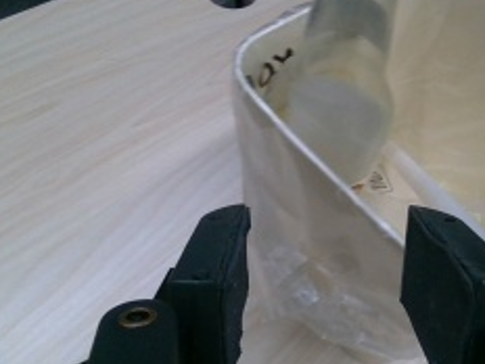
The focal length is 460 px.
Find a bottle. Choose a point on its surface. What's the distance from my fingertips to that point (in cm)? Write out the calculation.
Where the fingertips would meet: at (327, 252), depth ≈ 11.4 cm
Bottle: at (333, 101), depth ≈ 22.6 cm
Ahead = object depth − fingertip depth = 22.6 − 11.4 = 11.2 cm
Right of the fingertips ≈ 1.3 cm
Down from the fingertips ≈ -6.7 cm
Distance = √(ahead² + right² + down²) = √(11.2² + 1.3² + (-6.7)²) = 13.1 cm
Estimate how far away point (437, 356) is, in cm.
8.8
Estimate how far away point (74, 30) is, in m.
0.400
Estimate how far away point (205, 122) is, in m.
0.364
